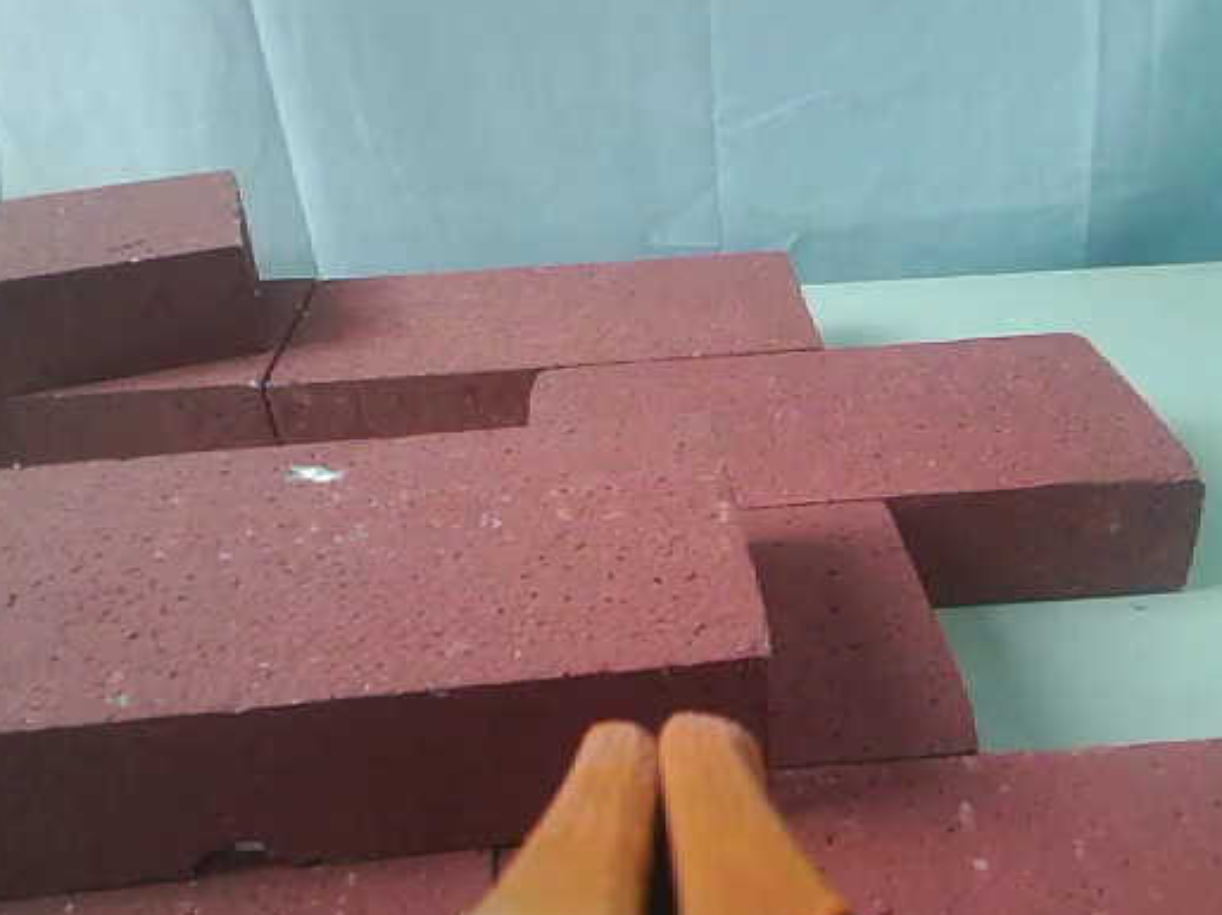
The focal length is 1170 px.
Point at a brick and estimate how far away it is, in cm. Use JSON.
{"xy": [431, 350], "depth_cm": 51.5}
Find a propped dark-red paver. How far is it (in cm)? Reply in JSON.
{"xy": [331, 652], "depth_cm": 26.4}
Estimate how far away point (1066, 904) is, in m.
0.261
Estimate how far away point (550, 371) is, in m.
0.492
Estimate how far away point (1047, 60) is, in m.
0.658
